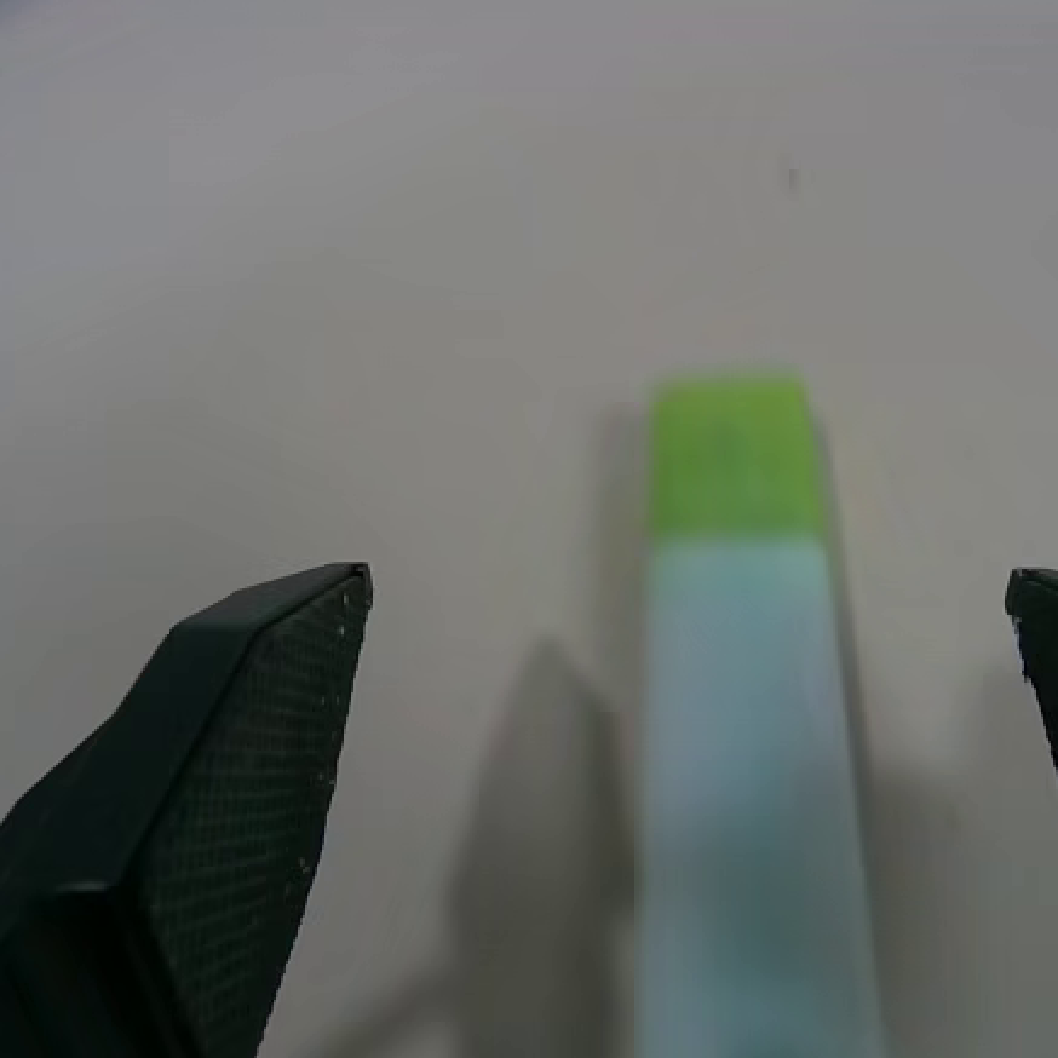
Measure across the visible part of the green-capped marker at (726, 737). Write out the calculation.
Physical size ~ 2.8 cm
Opposite edges: (642, 737), (855, 737)
Apparent size = 855 - 642 = 213 px
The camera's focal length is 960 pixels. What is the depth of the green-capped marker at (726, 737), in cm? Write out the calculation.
Depth = focal length * physical size / apparent size = 960 * 2.8 / 213 = 12.6 cm
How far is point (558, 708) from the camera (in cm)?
13.2
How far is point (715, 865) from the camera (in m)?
0.114
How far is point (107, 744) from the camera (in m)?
0.064
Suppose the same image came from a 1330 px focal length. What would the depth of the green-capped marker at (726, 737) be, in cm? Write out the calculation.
Depth = focal length * physical size / apparent size = 1330 * 2.8 / 213 = 17.5 cm
